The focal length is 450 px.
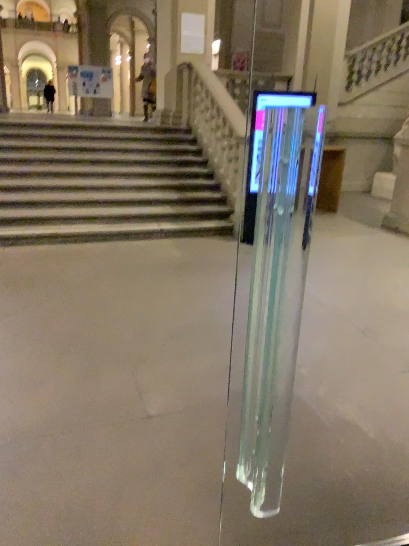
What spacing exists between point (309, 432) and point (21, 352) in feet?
6.27

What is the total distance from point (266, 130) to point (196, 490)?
60.8 inches

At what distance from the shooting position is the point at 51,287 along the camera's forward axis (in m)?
4.16

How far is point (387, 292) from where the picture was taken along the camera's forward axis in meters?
4.41

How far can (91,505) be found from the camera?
1.84m

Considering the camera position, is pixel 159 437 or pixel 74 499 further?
pixel 159 437

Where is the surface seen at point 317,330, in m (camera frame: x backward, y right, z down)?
(-3.62, 0.91, 0.51)

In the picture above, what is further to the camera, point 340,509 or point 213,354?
point 213,354

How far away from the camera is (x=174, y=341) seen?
327cm

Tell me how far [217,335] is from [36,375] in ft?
4.29

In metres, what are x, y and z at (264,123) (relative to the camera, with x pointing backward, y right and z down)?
(-1.15, 0.15, -0.36)

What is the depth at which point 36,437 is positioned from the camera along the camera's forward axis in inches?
87.4

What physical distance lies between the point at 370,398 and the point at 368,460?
1.84ft

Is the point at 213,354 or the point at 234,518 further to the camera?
the point at 213,354

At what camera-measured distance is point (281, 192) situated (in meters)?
1.15

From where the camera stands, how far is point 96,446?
2.19 m

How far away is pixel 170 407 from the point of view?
2.51 metres

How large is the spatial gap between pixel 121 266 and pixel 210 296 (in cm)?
119

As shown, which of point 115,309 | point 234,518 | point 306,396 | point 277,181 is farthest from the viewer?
point 115,309

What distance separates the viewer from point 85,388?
2.65 metres

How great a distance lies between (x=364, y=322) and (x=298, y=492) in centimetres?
208

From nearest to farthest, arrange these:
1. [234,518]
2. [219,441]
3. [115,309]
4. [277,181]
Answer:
1. [277,181]
2. [234,518]
3. [219,441]
4. [115,309]

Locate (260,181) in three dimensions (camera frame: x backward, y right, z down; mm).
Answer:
(-1176, 146, -223)
